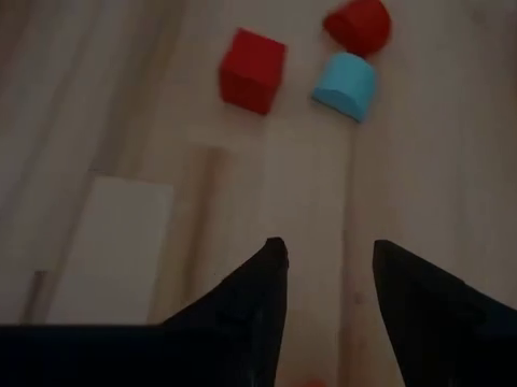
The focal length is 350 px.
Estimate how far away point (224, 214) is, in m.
0.187
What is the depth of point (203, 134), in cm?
20.0
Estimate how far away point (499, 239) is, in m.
0.209
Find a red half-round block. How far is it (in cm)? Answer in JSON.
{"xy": [358, 25], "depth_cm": 22.0}
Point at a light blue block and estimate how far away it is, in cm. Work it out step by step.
Location: (346, 87)
Edge pixels: (336, 109), (361, 60)
Size in the image = √((361 − 336)² + (109 − 60)²) = 55 px
Actual size ≈ 3.3 cm
Distance from the camera = focal length × actual size ÷ size in the image = 350 × 3.3 ÷ 55 = 21.0 cm
